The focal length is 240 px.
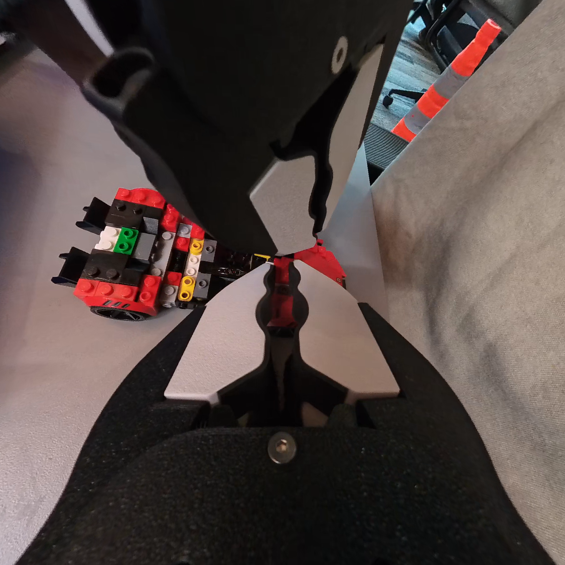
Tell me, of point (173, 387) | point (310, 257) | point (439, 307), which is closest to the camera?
point (173, 387)

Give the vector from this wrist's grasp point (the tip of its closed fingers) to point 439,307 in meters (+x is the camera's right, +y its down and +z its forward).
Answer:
(0.126, 0.029, 0.045)

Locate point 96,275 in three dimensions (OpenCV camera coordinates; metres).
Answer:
(-0.087, -0.003, 0.111)

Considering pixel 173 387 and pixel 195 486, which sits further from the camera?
pixel 173 387

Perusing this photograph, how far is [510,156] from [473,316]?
11.1 cm

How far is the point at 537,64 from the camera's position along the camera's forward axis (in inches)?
5.59

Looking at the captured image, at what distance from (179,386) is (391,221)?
23.4 cm

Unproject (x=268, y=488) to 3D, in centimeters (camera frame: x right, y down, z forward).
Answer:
(-0.3, 3.8, 4.4)

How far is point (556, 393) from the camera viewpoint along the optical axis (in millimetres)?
129

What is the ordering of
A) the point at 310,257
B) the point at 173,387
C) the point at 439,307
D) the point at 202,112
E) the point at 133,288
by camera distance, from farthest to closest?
the point at 439,307, the point at 310,257, the point at 133,288, the point at 173,387, the point at 202,112

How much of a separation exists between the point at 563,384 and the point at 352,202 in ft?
0.602

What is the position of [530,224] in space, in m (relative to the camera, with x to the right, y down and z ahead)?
(0.159, -0.037, 0.153)

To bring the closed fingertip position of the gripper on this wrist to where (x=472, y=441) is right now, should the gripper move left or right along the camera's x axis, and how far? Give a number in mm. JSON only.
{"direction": "right", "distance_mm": 43}

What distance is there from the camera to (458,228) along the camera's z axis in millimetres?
189

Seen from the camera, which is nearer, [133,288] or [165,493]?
[165,493]

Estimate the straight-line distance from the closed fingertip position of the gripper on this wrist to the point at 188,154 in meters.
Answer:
0.106

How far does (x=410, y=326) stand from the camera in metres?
0.198

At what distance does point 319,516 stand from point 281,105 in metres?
0.075

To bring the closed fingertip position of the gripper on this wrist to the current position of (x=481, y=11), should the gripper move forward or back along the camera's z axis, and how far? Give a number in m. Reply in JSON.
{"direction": "forward", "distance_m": 0.064}

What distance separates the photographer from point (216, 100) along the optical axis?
3.6 cm

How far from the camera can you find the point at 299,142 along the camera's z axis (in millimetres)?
69

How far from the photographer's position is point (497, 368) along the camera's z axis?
0.498 feet

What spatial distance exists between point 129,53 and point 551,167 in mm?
219

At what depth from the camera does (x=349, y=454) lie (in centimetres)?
4.8

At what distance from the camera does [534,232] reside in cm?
15.0

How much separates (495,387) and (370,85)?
0.185 m
